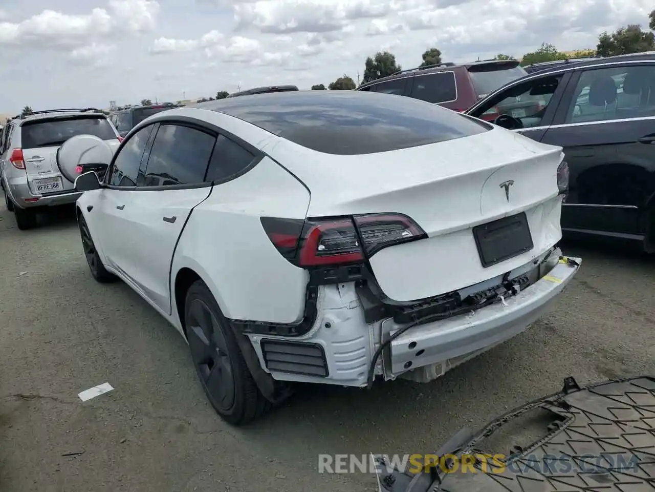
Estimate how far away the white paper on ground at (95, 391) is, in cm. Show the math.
Opposite edges: (79, 398), (111, 385)
True span ≈ 21.6 cm
Span in pixels = √((111 - 79)² + (398 - 385)²) = 35 px
Focal length ≈ 540 px
Depth = focal length × true span / span in pixels = 540 × 21.6 / 35 = 333.3 cm
